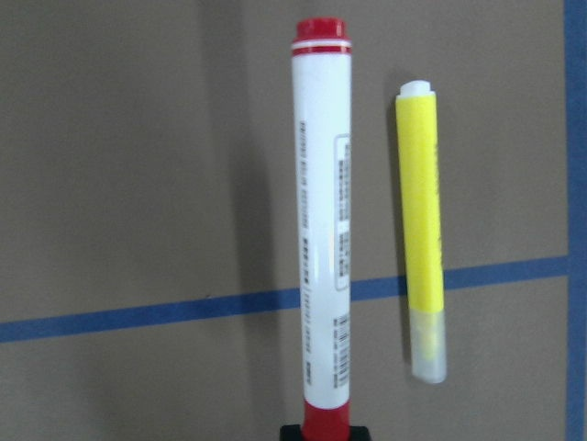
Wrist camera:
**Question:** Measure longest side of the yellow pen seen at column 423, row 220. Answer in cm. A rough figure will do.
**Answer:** around 13 centimeters

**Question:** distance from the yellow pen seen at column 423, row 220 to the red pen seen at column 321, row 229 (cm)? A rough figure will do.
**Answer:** around 8 centimeters

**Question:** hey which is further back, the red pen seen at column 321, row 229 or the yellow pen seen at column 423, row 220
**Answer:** the yellow pen

